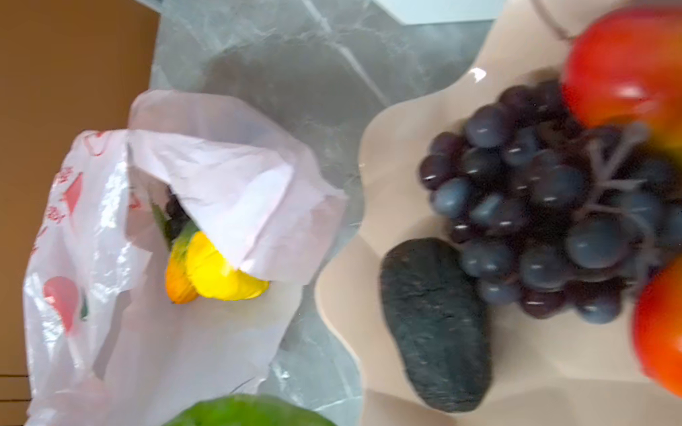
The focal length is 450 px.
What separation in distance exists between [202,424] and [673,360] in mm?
165

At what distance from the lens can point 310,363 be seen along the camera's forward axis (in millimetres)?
365

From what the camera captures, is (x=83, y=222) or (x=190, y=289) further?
(x=190, y=289)

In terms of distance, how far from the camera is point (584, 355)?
247 mm

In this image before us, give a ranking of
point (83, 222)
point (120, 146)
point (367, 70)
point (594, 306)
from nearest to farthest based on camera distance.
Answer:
point (594, 306) → point (120, 146) → point (83, 222) → point (367, 70)

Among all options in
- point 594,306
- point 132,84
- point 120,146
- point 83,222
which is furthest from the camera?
point 132,84

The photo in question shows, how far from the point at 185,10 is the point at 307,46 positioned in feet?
1.018

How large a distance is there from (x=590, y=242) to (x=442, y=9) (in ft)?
0.653

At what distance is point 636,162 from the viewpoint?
7.81 inches

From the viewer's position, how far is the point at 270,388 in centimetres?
38.7

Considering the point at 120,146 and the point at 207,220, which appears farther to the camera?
the point at 120,146

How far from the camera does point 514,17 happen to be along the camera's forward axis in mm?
248

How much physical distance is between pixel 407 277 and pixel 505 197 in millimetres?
58

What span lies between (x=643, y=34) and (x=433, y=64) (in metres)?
0.167

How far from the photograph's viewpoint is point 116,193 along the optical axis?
312 mm

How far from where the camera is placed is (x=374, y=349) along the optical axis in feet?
0.912

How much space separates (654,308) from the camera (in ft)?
0.592

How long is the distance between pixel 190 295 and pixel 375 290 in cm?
24.1

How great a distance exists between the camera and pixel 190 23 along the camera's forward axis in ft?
2.119

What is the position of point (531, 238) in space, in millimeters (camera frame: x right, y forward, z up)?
(78, 212, -12)

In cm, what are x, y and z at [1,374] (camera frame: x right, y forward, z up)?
(-50.3, 56.7, -22.1)

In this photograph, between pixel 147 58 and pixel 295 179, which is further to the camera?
pixel 147 58

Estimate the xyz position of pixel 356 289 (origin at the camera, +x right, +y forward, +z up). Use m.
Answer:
(0.007, 0.288, -0.046)
